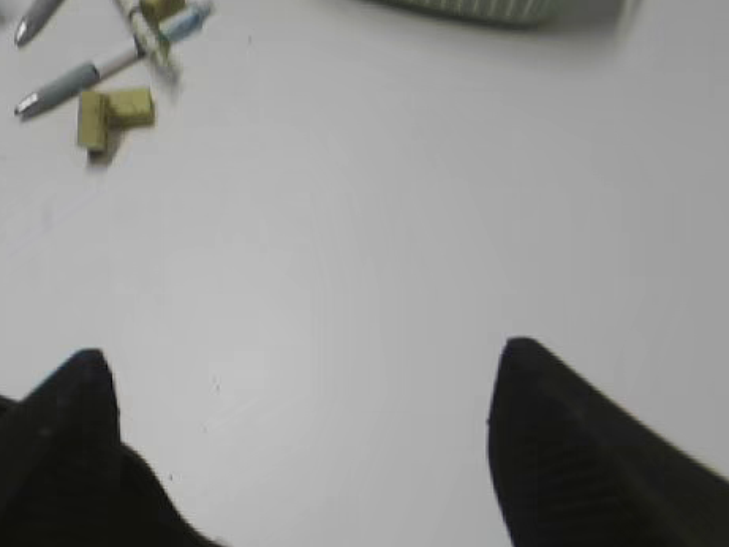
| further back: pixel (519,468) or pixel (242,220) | pixel (242,220) |
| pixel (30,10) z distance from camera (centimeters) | 48.6 |
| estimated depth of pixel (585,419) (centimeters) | 9.6 |
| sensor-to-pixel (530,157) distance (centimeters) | 44.5 |
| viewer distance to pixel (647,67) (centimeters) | 48.6 |
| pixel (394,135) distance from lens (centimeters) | 45.1 |
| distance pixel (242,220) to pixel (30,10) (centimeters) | 21.8 |
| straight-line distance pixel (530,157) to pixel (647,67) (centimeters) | 10.7 |
